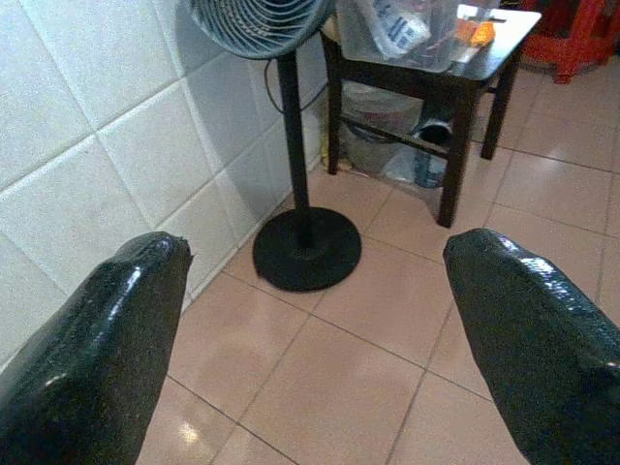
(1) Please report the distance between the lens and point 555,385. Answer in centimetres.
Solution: Looks like 6.4 cm.
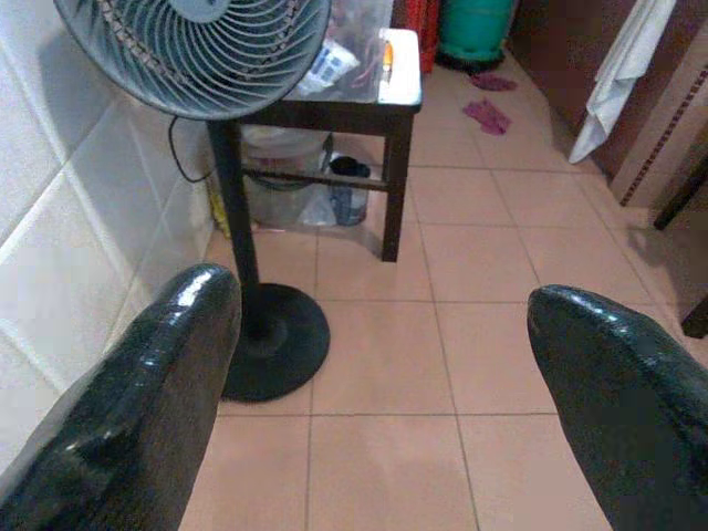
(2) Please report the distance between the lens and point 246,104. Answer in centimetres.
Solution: Looks like 46.3 cm.
